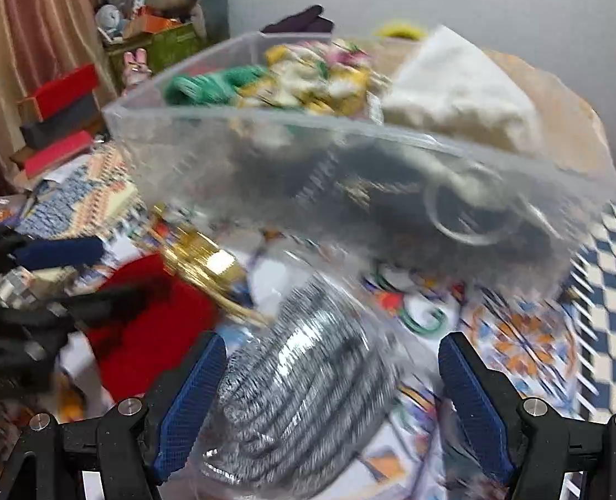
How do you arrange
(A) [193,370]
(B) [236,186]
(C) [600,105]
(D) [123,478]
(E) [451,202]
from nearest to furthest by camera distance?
(D) [123,478]
(A) [193,370]
(E) [451,202]
(B) [236,186]
(C) [600,105]

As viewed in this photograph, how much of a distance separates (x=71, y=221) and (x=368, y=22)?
152.5 centimetres

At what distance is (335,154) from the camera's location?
0.128 m

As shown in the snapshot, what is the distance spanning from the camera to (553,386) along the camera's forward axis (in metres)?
0.111

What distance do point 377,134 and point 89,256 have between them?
176 millimetres

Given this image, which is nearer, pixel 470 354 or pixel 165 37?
pixel 470 354

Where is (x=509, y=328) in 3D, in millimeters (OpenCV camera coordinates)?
(91, 36, 134)

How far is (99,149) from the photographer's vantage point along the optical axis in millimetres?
304

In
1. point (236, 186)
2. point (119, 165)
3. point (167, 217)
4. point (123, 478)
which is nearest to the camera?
point (123, 478)

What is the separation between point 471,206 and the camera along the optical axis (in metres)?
0.118

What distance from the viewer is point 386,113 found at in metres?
0.145

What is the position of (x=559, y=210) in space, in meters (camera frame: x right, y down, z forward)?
(0.091, -0.015, 0.100)

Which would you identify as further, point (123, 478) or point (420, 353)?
point (420, 353)

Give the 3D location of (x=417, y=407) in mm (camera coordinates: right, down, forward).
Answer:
(41, 60, 115)

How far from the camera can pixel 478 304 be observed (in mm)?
143

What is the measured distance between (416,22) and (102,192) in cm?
148.0

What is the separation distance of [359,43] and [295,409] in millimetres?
248

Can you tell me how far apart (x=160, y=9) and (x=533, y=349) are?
1.959m

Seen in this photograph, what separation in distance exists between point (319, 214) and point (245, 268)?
47 mm

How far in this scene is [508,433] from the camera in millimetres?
59

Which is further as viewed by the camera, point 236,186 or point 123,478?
point 236,186

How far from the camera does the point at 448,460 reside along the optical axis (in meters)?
0.099

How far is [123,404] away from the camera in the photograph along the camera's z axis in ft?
0.234
